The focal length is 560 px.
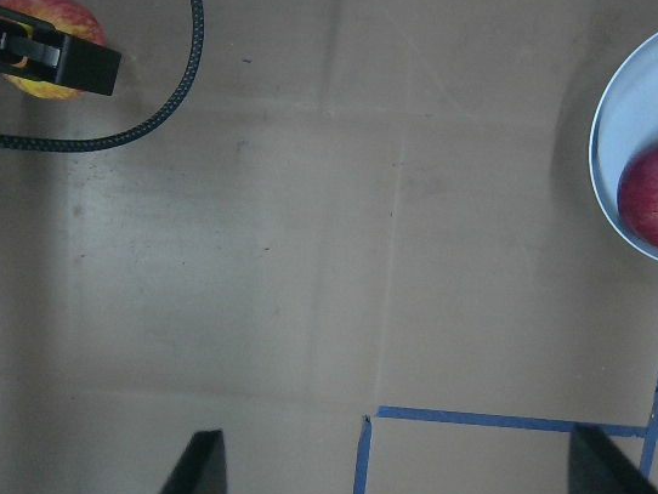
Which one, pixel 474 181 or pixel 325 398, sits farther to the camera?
pixel 325 398

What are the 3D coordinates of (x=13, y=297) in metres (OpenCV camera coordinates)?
(-0.250, 0.041, 0.458)

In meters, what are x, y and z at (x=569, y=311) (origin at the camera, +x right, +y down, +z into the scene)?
(0.191, 0.051, 0.441)

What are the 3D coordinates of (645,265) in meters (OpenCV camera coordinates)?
(0.247, 0.014, 0.431)

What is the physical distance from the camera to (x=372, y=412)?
1.526ft

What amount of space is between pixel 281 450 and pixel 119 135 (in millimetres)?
283

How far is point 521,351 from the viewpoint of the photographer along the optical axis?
17.69 inches

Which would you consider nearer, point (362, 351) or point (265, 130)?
point (265, 130)

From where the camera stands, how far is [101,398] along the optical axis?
1.550 feet

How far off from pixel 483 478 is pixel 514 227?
0.216m

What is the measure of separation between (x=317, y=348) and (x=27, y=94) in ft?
0.962

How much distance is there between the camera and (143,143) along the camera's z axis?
0.430 metres

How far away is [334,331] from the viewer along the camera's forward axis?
453mm

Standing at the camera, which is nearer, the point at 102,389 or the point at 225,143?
the point at 225,143

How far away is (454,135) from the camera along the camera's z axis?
418mm

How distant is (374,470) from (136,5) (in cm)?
41.0

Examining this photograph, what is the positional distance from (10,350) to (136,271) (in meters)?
0.126

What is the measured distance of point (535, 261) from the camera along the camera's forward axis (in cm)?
43.4

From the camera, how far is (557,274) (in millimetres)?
436

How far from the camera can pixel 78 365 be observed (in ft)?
1.533

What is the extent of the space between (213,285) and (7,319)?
0.553ft
